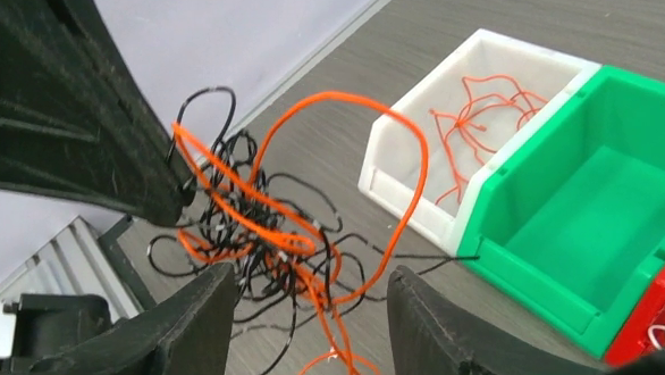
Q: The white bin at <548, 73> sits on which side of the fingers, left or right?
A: Right.
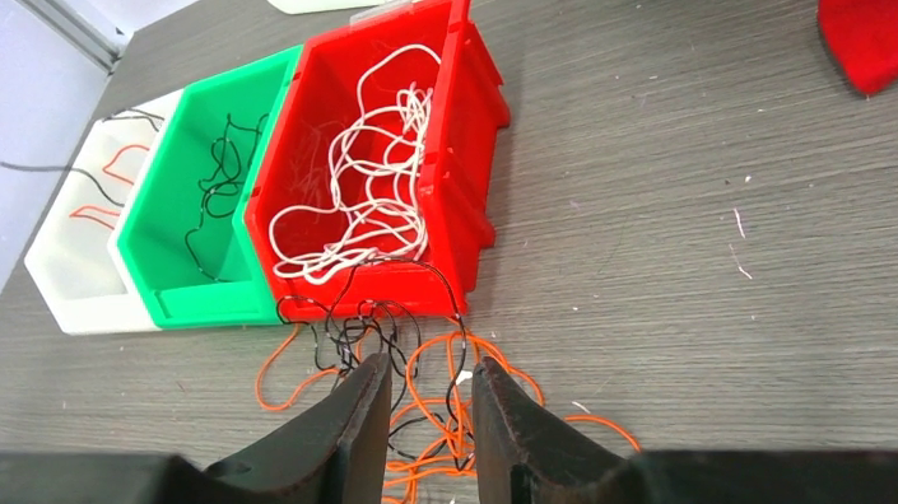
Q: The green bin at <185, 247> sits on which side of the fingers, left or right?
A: Left.
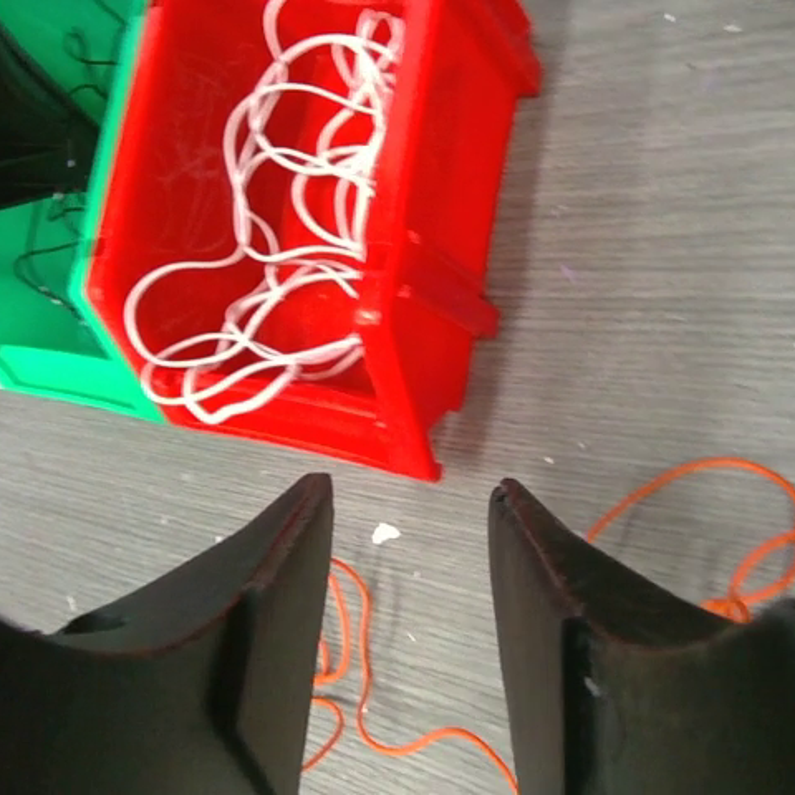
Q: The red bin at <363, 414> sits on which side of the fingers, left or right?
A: Left.
